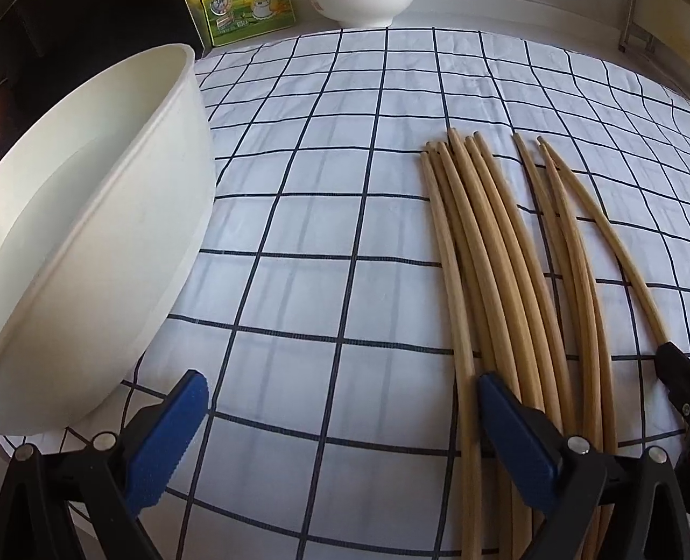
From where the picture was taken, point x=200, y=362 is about 132 millimeters away.
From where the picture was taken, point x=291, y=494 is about 100 millimeters away.
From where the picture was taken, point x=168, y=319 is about 144 millimeters away.
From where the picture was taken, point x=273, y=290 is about 146 millimeters away.
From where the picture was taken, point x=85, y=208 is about 73 millimeters away.
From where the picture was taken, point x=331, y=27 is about 334 millimeters away.
